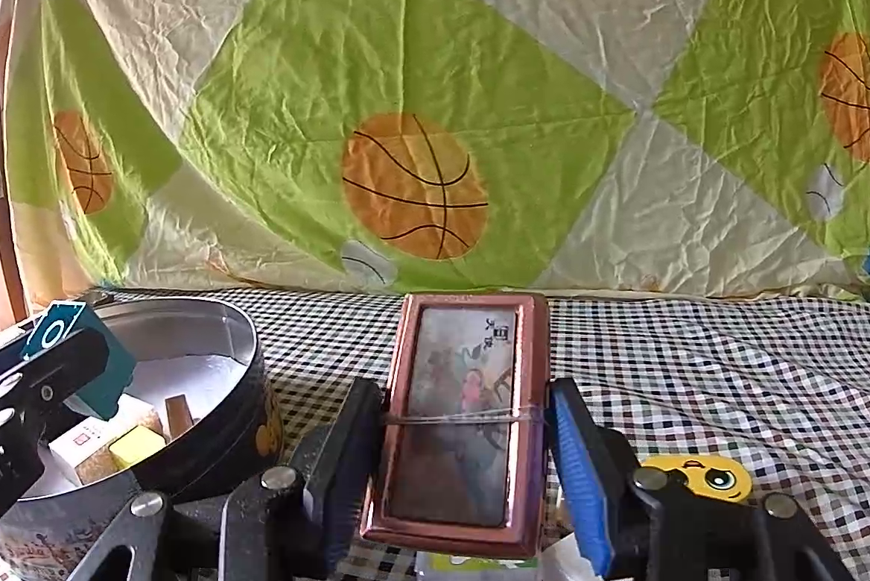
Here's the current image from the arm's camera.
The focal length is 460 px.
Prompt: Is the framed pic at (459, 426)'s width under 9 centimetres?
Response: Yes

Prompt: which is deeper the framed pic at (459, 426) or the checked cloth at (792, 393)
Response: The checked cloth

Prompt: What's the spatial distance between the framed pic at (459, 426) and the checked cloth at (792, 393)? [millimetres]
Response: Around 332 millimetres

